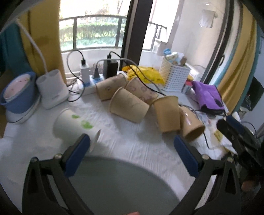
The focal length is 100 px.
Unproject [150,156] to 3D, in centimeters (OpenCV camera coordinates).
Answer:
(4.4, 10.9, 20.1)

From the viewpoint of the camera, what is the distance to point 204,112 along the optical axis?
1.040 ft

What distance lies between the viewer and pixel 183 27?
3.838 feet

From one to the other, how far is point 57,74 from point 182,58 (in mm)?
440

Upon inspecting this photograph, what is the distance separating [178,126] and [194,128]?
40mm

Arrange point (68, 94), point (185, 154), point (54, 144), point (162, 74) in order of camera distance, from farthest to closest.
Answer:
point (162, 74) > point (68, 94) > point (54, 144) > point (185, 154)

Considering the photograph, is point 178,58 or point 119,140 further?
point 178,58

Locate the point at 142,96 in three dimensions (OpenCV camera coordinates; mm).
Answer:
(32, -27, 273)

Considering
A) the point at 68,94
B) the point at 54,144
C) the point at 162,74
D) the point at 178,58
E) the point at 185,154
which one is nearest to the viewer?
the point at 185,154

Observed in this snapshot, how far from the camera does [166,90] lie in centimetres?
38.4

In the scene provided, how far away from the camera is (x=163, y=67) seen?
367 mm

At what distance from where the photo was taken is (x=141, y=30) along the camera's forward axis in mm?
313

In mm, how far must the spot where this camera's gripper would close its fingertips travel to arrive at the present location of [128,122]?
129

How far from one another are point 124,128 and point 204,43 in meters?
1.74

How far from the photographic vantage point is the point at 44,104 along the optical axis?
23.1cm

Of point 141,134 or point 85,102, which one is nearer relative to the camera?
point 141,134

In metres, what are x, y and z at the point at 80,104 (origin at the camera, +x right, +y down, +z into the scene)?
(-0.146, -0.007, 0.273)

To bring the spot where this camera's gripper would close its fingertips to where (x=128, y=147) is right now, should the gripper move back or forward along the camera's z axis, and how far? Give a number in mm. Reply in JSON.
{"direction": "forward", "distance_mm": 80}

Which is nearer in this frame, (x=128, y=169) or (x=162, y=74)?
(x=128, y=169)

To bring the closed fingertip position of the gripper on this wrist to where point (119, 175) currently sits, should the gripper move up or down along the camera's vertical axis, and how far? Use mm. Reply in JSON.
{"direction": "down", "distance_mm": 98}

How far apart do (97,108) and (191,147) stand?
25.0 cm

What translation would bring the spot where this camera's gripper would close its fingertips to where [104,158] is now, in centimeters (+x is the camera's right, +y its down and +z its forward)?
(-5.2, 7.0, 5.1)

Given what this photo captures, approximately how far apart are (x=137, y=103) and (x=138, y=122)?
1.87 inches

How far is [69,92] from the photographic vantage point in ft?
0.94

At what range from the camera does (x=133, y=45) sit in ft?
1.18

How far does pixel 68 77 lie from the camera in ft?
1.12

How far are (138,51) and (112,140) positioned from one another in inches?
14.25
